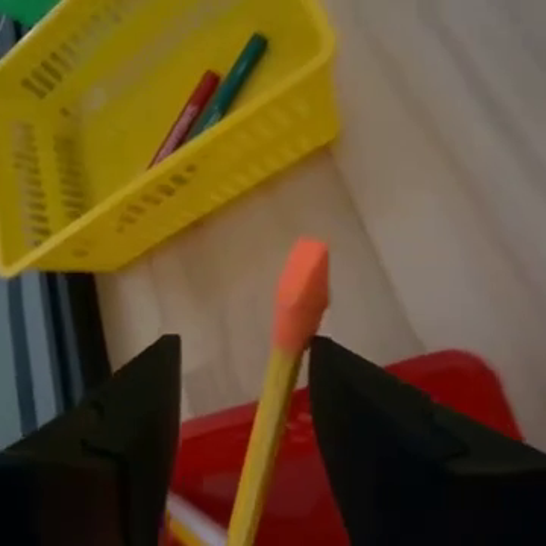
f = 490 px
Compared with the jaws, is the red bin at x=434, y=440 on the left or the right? right
